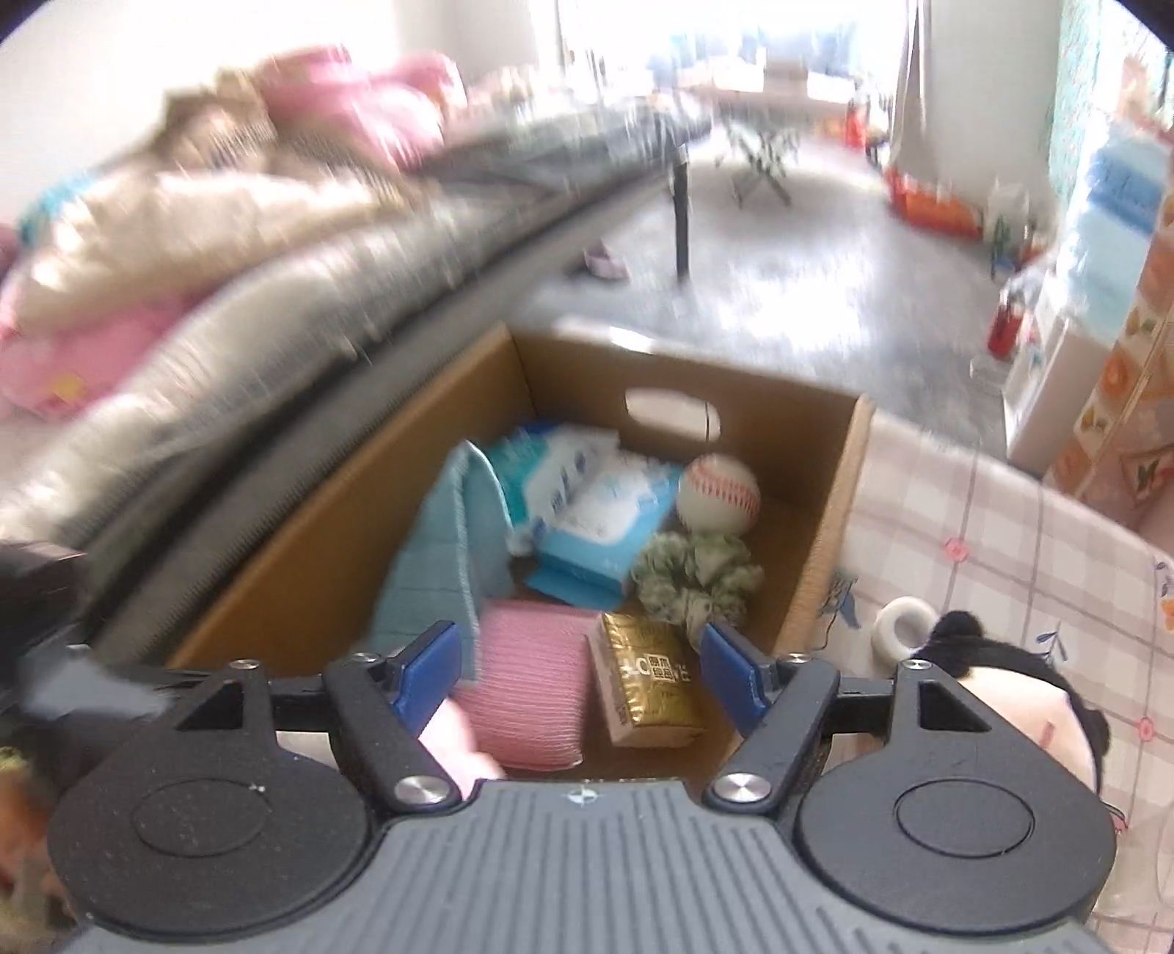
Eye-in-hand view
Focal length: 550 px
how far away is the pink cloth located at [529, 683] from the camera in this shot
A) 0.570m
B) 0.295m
B)
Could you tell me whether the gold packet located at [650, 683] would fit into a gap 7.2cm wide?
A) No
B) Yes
B)
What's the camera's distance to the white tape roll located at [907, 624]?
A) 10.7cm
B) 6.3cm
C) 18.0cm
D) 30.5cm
D)
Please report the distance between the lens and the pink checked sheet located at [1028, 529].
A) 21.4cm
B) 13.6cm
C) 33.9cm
C)
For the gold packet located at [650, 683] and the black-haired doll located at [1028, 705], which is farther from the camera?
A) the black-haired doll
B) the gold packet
B)
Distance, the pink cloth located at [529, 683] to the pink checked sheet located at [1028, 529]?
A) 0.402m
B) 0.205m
A)
